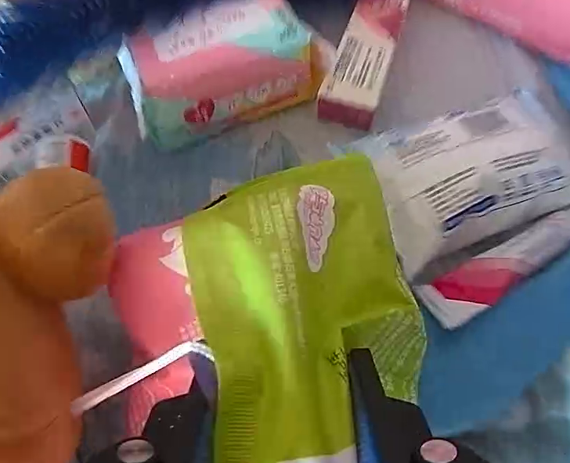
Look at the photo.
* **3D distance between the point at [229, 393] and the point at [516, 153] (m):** 0.15
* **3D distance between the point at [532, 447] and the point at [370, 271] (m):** 0.10
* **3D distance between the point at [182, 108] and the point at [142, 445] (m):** 0.15
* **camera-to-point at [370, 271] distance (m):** 0.13
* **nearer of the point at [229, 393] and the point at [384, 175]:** point at [229, 393]
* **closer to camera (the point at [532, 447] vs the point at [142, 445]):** point at [142, 445]
